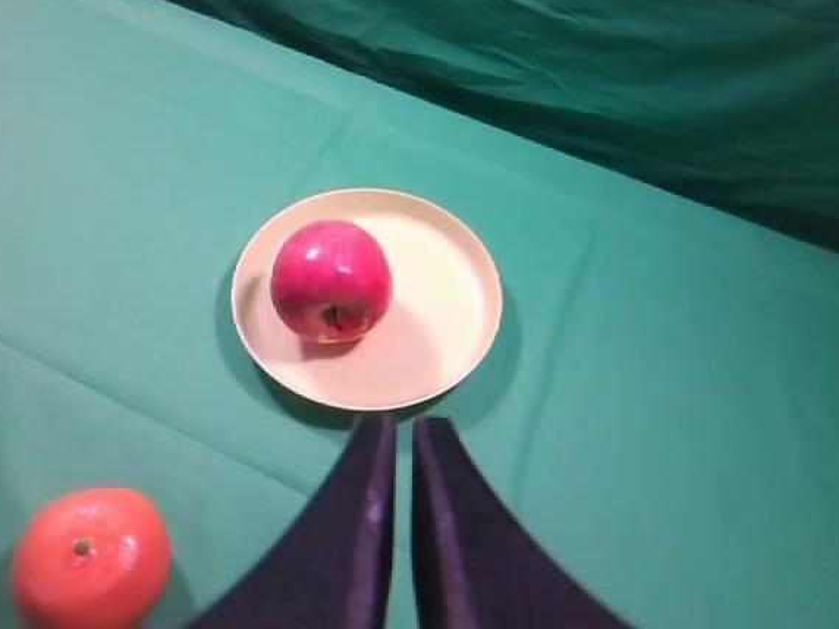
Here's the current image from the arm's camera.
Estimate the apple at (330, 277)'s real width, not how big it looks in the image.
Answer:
I'd say 6.6 centimetres.
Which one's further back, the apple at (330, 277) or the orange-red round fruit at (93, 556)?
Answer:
That would be the apple.
